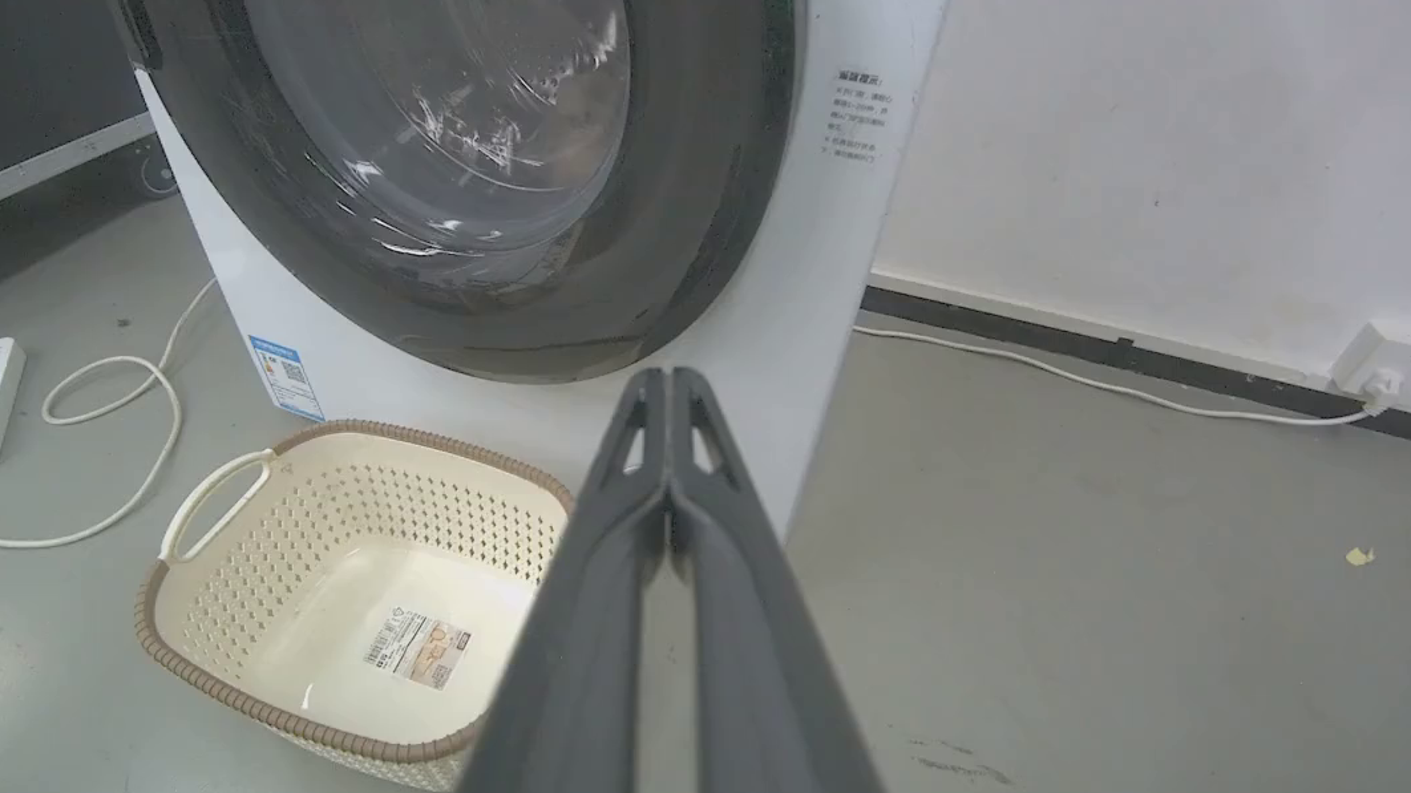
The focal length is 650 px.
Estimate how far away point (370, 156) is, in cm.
52.3
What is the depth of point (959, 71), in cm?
78.4
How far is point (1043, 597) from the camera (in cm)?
65.3
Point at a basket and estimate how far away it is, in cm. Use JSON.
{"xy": [339, 606], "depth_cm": 60.8}
